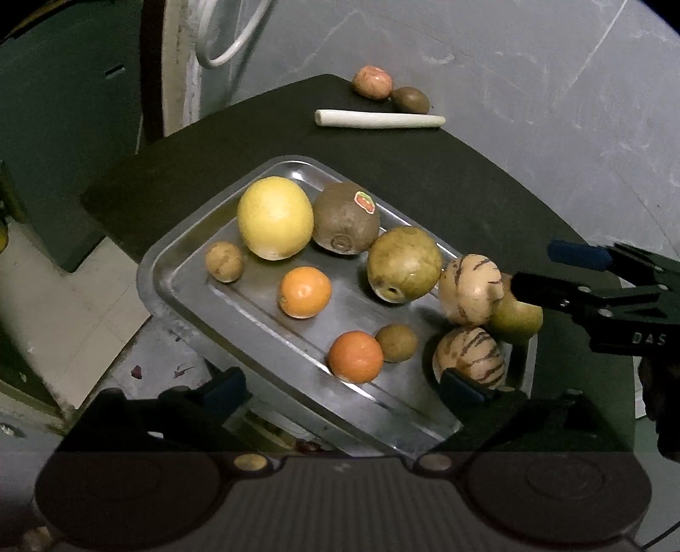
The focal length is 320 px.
> Counting sideways only, which of the pink fruit at (372,82) or the green-yellow fruit at (517,316) sits farther from the right side of the frame?
The pink fruit.
> Pick the item nearer the photo's right edge: the yellow citrus or the green melon?
The green melon.
> If the robot visits the yellow citrus first and then the green melon, which way does it travel between them, left or right?
Right.
> If a photographer sorted just the brown kiwi at (410,99) and the yellow citrus into near and far layers, would the yellow citrus go in the background or the foreground?
The foreground.
> To move the green-yellow fruit at (517,316) away from the middle of the image, do I slide it right or left?
Right.
